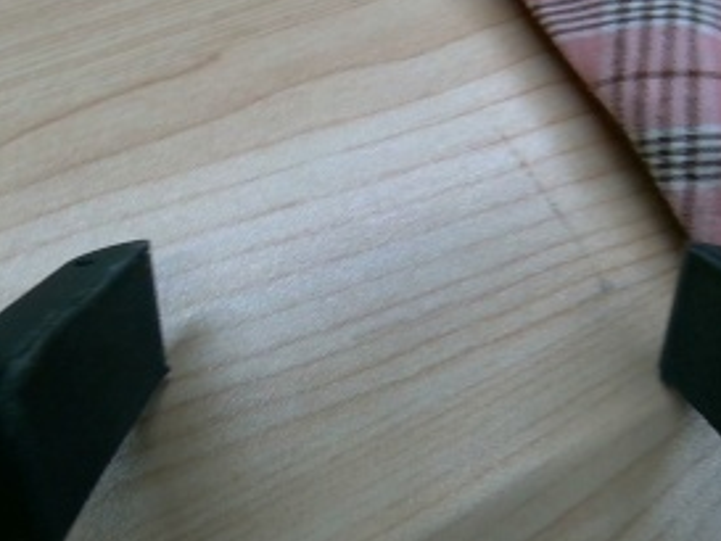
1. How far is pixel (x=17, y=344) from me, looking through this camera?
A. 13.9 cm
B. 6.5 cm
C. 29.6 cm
B. 6.5 cm
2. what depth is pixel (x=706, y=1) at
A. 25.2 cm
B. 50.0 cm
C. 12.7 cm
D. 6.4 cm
C. 12.7 cm
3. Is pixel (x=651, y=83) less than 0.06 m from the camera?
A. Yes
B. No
B. No
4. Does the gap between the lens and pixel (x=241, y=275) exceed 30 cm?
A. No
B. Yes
A. No
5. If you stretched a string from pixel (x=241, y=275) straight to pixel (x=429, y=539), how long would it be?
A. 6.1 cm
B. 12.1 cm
A. 6.1 cm
